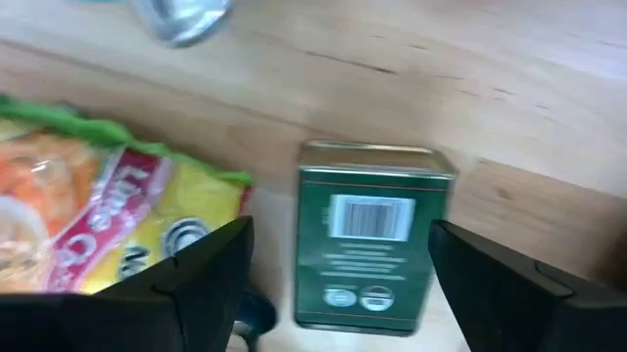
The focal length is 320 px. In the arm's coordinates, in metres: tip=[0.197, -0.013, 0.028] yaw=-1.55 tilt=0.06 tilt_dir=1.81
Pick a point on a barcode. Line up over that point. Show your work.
Barcode: at (368, 218)
Going straight down, the gripper lands at: (343, 211)
Offset right in the image ≈ 0.009 m
Offset up in the image ≈ -0.002 m
Image right, in the arm's axes = (cos(yaw), sin(yaw)) = (cos(-1.55), sin(-1.55)) = (0.021, -1.000)
Image up, in the arm's axes = (-sin(yaw), cos(yaw)) = (1.000, 0.021)
Move = offset right × image right + offset up × image up = 0.009 × (0.021, -1.000) + (-0.002) × (1.000, 0.021) = (-0.002, -0.009) m
New position = tip + move = (0.197, -0.013) + (-0.002, -0.009) = (0.195, -0.022) m
Distance to move = √((-0.002)² + (-0.009)²) = 0.009 m
Lined up before the move (within 0.02 m)? 0.009 < 0.02, so yes
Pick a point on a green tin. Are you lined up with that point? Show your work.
Green tin: at (373, 186)
Going straight down, the gripper lands at: (343, 211)
Offset right in the image ≈ 0.010 m
Offset up in the image ≈ 0.011 m
Image right, in the arm's axes = (cos(yaw), sin(yaw)) = (cos(-1.55), sin(-1.55)) = (0.021, -1.000)
Image up, in the arm's axes = (-sin(yaw), cos(yaw)) = (1.000, 0.021)
Move = offset right × image right + offset up × image up = 0.010 × (0.021, -1.000) + 0.011 × (1.000, 0.021) = (0.011, -0.010) m
New position = tip + move = (0.197, -0.013) + (0.011, -0.010) = (0.208, -0.023) m
Distance to move = √(0.011² + (-0.010)²) = 0.015 m
Lined up (within 0.02 m)? 0.015 < 0.02, so yes
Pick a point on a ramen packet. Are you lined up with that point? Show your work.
Ramen packet: at (112, 199)
Going straight down, the gripper lands at: (343, 211)
Offset right in the image ≈ -0.093 m
Offset up in the image ≈ 0.003 m
Image right, in the arm's axes = (cos(yaw), sin(yaw)) = (cos(-1.55), sin(-1.55)) = (0.021, -1.000)
Image up, in the arm's axes = (-sin(yaw), cos(yaw)) = (1.000, 0.021)
Move = offset right × image right + offset up × image up = -0.093 × (0.021, -1.000) + 0.003 × (1.000, 0.021) = (0.001, 0.093) m
New position = tip + move = (0.197, -0.013) + (0.001, 0.093) = (0.198, 0.080) m
Distance to move = √(0.001² + 0.093²) = 0.093 m
Lined up (within 0.02 m)? 0.093 ≥ 0.02, so no
